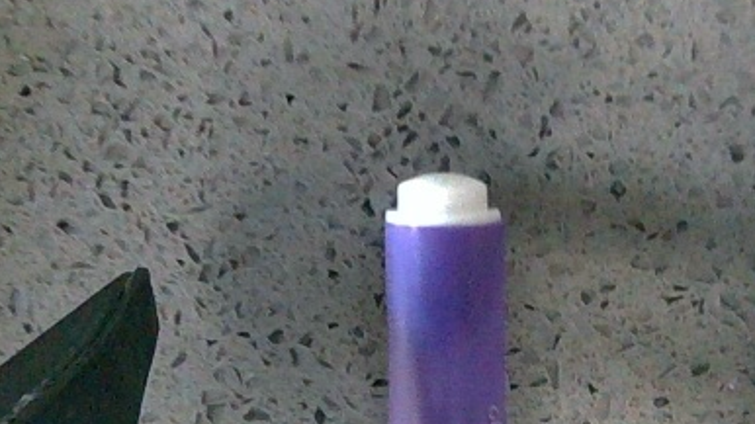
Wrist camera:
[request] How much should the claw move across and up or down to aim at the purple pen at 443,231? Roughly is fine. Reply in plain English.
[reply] To line the gripper up with the purple pen at 443,231, it should move 0 centimetres to the left and 1 centimetre up.
